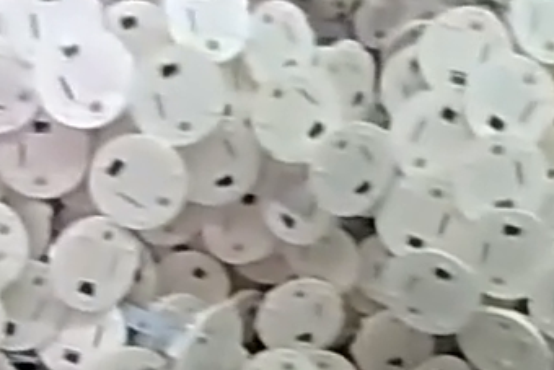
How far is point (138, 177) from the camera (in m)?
0.404
